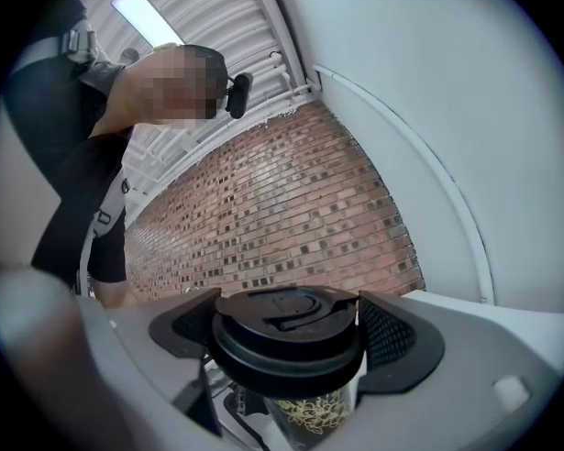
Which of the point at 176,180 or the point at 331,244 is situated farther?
the point at 176,180

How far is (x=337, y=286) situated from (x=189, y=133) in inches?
91.88

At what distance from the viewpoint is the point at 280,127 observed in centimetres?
110.7

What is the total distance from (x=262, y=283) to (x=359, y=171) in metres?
0.899

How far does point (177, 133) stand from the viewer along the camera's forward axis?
1.269 metres

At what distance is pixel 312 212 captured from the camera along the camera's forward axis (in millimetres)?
797

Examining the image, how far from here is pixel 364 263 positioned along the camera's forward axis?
2.050ft

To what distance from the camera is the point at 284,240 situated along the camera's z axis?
813 mm

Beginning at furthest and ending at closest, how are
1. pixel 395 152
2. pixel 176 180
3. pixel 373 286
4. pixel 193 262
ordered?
pixel 176 180 > pixel 193 262 > pixel 373 286 > pixel 395 152

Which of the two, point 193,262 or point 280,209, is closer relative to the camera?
point 280,209

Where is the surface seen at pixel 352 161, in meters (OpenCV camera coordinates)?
(0.450, -0.410, 0.783)

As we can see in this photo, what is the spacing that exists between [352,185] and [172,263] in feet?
5.540

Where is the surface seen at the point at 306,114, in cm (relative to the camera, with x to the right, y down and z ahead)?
(21.6, -101.6, 105.2)

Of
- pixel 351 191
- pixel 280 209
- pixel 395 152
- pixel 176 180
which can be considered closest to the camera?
pixel 395 152

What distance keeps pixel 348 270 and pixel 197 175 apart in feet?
5.492

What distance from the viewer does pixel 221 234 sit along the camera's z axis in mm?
1009

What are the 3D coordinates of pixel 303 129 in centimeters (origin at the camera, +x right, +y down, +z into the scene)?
(16.8, -79.2, 100.5)

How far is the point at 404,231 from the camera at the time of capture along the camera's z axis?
580 mm

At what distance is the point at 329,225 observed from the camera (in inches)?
29.10

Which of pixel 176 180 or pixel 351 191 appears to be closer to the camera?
pixel 351 191

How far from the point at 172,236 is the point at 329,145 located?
1701 millimetres

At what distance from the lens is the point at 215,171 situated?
126.3 centimetres

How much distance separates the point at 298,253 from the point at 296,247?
33mm
